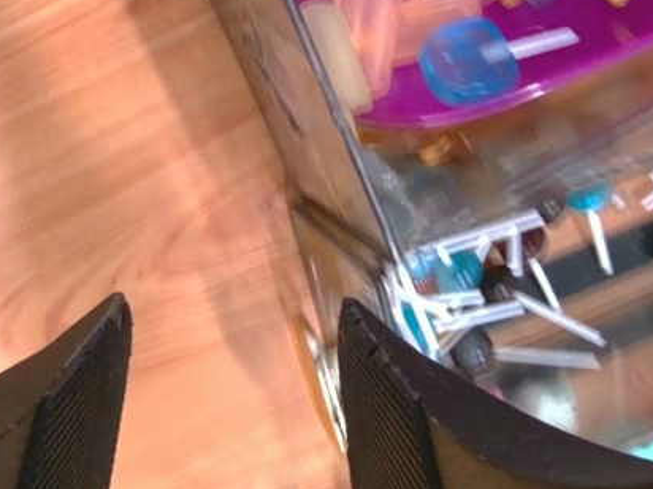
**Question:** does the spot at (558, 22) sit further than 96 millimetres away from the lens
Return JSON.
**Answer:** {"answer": true}

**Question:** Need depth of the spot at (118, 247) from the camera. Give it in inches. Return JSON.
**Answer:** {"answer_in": 7.6}

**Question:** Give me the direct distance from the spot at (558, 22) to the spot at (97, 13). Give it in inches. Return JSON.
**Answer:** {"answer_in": 4.9}

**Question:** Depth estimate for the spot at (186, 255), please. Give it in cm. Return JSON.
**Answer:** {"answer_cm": 20.2}

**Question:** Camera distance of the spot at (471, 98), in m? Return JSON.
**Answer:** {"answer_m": 0.181}

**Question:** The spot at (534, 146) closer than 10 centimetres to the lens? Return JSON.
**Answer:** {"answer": false}

